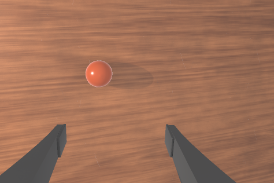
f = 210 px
Current distance from fingertips to the ball at 99,73?
Options: 9.2 cm | 19.7 cm | 4.3 cm
19.7 cm
